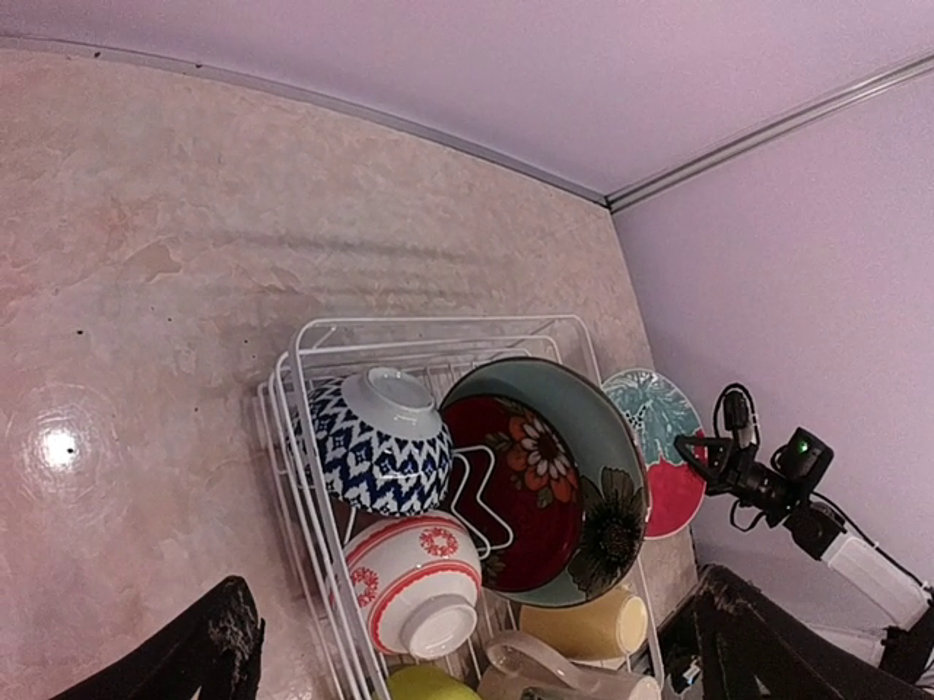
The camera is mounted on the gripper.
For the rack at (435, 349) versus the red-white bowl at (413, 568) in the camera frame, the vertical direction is up.
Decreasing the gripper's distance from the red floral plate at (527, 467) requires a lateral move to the right.
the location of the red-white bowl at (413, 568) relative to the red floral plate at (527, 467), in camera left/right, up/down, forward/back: 8 cm left, 4 cm down and 8 cm back
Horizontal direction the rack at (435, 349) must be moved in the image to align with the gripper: right.
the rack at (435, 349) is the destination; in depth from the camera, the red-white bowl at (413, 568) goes farther
